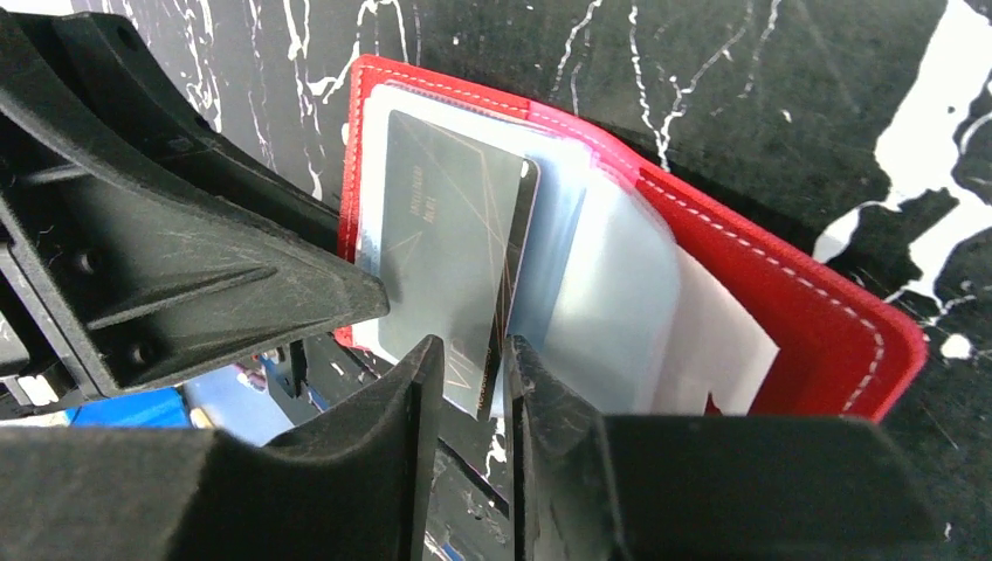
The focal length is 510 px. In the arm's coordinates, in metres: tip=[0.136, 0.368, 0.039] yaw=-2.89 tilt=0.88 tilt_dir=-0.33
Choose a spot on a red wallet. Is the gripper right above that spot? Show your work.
Red wallet: at (852, 347)
Going straight down, the gripper lands at: (480, 340)
Gap right in the picture ≈ 0.086 m
Gap up in the picture ≈ 0.026 m
Picture right, in the arm's axes = (cos(yaw), sin(yaw)) = (cos(-2.89), sin(-2.89)) = (-0.969, -0.249)
Picture up, in the arm's axes = (-sin(yaw), cos(yaw)) = (0.249, -0.969)
Move = gap right × picture right + gap up × picture up = 0.086 × (-0.969, -0.249) + 0.026 × (0.249, -0.969) = (-0.077, -0.047) m
New position = tip + move = (0.136, 0.368) + (-0.077, -0.047) = (0.059, 0.321) m
Distance to move = √((-0.077)² + (-0.047)²) = 0.090 m
Lined up (within 0.02 m)? 0.090 ≥ 0.02, so no
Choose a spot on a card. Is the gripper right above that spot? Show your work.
Card: at (460, 189)
Going straight down, the gripper lands at: (480, 340)
Gap right in the picture ≈ -0.006 m
Gap up in the picture ≈ 0.044 m
Picture right, in the arm's axes = (cos(yaw), sin(yaw)) = (cos(-2.89), sin(-2.89)) = (-0.969, -0.249)
Picture up, in the arm's axes = (-sin(yaw), cos(yaw)) = (0.249, -0.969)
Move = gap right × picture right + gap up × picture up = -0.006 × (-0.969, -0.249) + 0.044 × (0.249, -0.969) = (0.017, -0.041) m
New position = tip + move = (0.136, 0.368) + (0.017, -0.041) = (0.153, 0.327) m
Distance to move = √(0.017² + (-0.041)²) = 0.044 m
Lined up (within 0.02 m)? 0.044 ≥ 0.02, so no
